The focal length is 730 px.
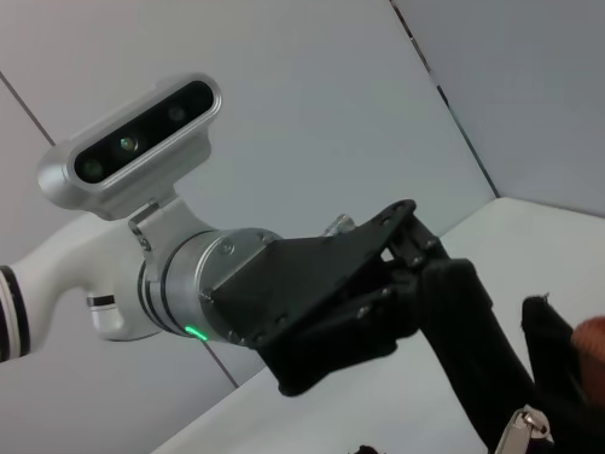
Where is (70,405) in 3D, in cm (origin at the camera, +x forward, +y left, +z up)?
(85.6, 26.3, -20.2)

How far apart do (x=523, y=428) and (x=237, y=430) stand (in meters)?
0.58

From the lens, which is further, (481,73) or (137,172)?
(481,73)

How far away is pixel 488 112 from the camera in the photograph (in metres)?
0.81

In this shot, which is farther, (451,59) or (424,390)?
(451,59)

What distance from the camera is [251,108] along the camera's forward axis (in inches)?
32.89

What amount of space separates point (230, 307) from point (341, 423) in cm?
38.3

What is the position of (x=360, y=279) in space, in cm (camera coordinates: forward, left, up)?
(28.0, -2.2, -2.0)

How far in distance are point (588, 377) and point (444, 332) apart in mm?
52

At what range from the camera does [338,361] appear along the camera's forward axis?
27.4 cm

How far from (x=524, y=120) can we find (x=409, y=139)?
16.5cm

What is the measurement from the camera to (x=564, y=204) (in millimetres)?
785

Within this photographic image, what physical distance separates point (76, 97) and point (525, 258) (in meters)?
0.50

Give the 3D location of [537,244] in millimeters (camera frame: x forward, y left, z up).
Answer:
(758, -247, -18)

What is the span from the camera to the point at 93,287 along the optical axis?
0.52m

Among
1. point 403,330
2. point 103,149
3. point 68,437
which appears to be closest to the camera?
point 403,330

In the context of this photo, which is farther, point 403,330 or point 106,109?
point 106,109

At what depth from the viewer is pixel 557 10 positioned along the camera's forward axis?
0.60m

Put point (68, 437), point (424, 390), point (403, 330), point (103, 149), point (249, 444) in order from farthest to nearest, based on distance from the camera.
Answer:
point (68, 437), point (249, 444), point (424, 390), point (103, 149), point (403, 330)

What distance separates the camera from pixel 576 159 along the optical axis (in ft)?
2.34

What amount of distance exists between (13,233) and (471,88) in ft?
1.72

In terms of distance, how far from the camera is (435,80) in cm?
87.3

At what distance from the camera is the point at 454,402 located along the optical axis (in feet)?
2.02
